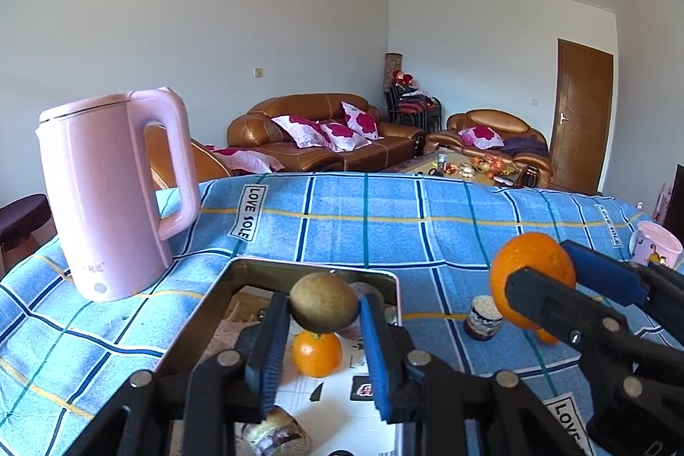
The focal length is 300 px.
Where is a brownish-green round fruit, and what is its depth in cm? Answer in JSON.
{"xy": [322, 303], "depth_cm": 11.3}
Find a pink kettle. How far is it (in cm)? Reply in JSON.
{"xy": [113, 234], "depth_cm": 25.1}
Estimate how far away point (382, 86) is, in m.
4.03
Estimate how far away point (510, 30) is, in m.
2.77
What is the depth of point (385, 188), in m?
0.41
